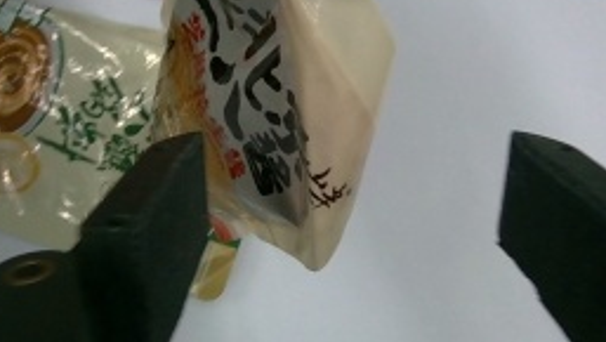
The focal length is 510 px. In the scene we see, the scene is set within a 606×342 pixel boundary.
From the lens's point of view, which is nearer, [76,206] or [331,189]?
[331,189]

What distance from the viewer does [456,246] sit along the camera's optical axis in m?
0.298

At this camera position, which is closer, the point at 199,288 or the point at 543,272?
the point at 543,272

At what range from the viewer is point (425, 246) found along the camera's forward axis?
0.962ft

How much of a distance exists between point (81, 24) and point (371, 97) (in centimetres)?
21.7

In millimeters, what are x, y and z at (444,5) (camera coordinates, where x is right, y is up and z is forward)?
(95, 111, 334)

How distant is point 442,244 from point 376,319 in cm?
5.8

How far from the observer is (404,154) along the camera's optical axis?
0.302m

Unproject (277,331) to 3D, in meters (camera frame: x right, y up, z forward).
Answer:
(-0.013, -0.080, 0.263)

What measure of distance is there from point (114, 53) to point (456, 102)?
0.203 m

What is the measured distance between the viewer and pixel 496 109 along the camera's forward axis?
12.81 inches

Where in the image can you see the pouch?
(286, 74)

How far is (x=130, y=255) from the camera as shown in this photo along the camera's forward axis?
66mm

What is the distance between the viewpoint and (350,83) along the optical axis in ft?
0.270

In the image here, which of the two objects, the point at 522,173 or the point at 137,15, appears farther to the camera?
the point at 137,15

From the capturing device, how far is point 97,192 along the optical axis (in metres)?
0.251

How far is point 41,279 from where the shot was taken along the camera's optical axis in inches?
2.52

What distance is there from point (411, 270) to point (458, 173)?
6.6cm
